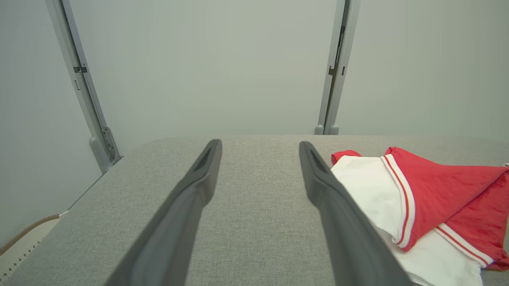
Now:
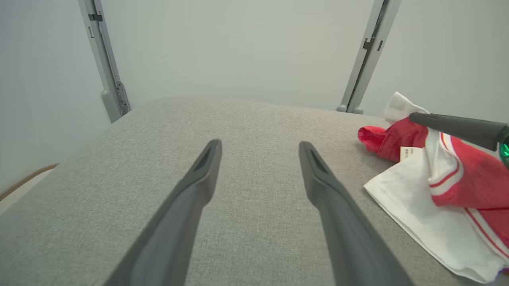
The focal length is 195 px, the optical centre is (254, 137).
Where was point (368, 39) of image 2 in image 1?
[332, 67]
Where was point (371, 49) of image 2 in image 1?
[336, 74]
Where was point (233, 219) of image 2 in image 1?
[228, 249]
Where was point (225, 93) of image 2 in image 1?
[210, 127]
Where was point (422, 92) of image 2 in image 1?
[387, 105]
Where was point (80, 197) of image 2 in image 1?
[89, 248]
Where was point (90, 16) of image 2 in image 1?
[75, 68]
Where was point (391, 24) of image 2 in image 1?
[349, 52]
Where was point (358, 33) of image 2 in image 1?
[322, 62]
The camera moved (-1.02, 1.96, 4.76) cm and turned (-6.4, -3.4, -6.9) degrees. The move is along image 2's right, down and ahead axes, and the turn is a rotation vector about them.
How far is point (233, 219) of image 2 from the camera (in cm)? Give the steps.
In image 1: (228, 249)
Lens distortion: small
Corrected for the turn = (228, 249) rotated by (6.4, 3.4, 6.9) degrees = (230, 218)
Parallax in x = 230 − 233 = -3 px, too small to triangulate
Estimated depth ≈ 20.4 cm
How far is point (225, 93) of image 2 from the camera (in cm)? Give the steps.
In image 1: (210, 127)
Lens distortion: small
Corrected for the turn = (210, 127) rotated by (6.4, 3.4, 6.9) degrees = (224, 101)
Parallax in y = 101 − 93 = 8 px, too small to triangulate
Estimated depth ≈ 82.8 cm
